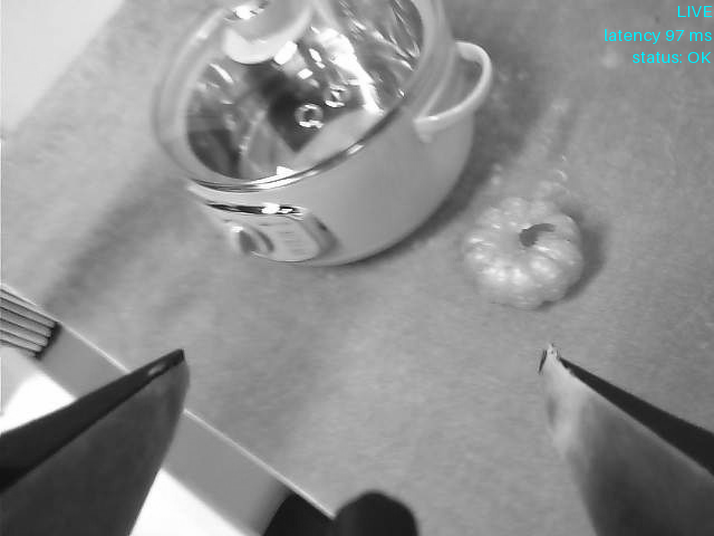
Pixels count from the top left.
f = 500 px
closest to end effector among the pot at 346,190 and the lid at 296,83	the pot
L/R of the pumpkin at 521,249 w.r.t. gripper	right
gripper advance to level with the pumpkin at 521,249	0.21 m
